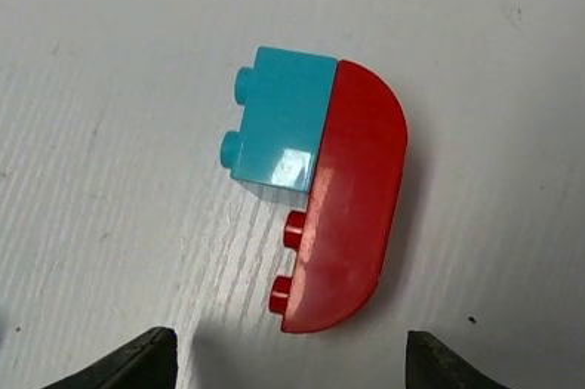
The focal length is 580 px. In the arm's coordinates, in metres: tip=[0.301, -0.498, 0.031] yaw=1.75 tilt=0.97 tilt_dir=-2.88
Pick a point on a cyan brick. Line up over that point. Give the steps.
Cyan brick: pixel (283, 126)
Where the gripper would land: (295, 342)
Gap right in the image: about 0.002 m
Gap up in the image: about 0.049 m
Image right, in the arm's axes = (cos(yaw), sin(yaw)) = (cos(1.75), sin(1.75)) = (-0.178, 0.984)
Image up, in the arm's axes = (-sin(yaw), cos(yaw)) = (-0.984, -0.178)
Move = gap right * image right + gap up * image up = 0.002 * (-0.178, 0.984) + 0.049 * (-0.984, -0.178) = (-0.049, -0.007) m
Target = tip + move = (0.301, -0.498) + (-0.049, -0.007) = (0.252, -0.505) m
Distance to move = sqrt((-0.049)^2 + (-0.007)^2) = 0.049 m
Lined up before moving (within 0.02 m)? 0.049 >= 0.02, so no
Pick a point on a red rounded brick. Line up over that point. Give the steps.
Red rounded brick: pixel (347, 200)
Where the gripper would land: (295, 342)
Gap right in the image: about 0.016 m
Gap up in the image: about 0.033 m
Image right, in the arm's axes = (cos(yaw), sin(yaw)) = (cos(1.75), sin(1.75)) = (-0.178, 0.984)
Image up, in the arm's axes = (-sin(yaw), cos(yaw)) = (-0.984, -0.178)
Move = gap right * image right + gap up * image up = 0.016 * (-0.178, 0.984) + 0.033 * (-0.984, -0.178) = (-0.035, 0.010) m
Target = tip + move = (0.301, -0.498) + (-0.035, 0.010) = (0.266, -0.488) m
Distance to move = sqrt((-0.035)^2 + 0.010^2) = 0.036 m
Lined up before moving (within 0.02 m)? 0.036 >= 0.02, so no
